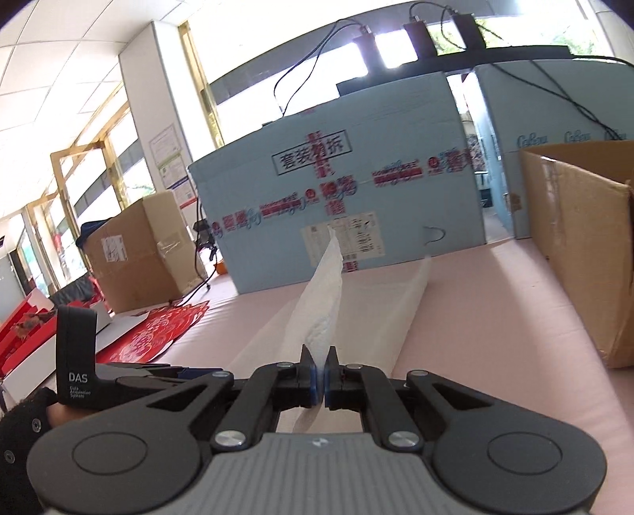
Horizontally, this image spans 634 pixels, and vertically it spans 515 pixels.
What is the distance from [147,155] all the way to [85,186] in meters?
2.117

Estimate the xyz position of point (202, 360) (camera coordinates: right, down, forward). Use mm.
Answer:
(-163, 113, 389)

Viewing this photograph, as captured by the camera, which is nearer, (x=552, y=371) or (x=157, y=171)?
(x=552, y=371)

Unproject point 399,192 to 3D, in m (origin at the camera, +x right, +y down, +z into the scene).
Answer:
(0.124, -0.134, 0.426)

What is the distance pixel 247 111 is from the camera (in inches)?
104.91

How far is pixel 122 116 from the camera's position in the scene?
2266 mm

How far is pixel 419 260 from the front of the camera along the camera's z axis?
45.7 cm

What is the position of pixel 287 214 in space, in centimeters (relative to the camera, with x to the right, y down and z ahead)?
(-5.1, -11.3, 49.4)

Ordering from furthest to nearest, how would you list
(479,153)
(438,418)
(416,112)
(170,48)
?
1. (170,48)
2. (479,153)
3. (416,112)
4. (438,418)

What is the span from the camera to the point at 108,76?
178.8 cm

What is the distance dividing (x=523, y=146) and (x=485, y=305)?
0.259 metres

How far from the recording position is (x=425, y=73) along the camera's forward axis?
34.5cm

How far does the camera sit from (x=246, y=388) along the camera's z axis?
8.1cm

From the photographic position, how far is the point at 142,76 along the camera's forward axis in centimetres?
162.3

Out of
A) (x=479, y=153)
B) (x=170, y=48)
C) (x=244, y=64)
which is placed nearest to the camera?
(x=479, y=153)

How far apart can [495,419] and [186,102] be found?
2.507m

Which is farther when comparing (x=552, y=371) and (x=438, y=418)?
(x=552, y=371)

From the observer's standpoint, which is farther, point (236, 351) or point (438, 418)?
point (236, 351)

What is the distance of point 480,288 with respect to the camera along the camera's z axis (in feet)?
1.054

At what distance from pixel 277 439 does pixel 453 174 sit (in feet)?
1.435

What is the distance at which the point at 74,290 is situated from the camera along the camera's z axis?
175.1cm

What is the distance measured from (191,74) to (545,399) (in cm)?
279.3

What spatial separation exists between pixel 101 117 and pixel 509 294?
3.753 metres
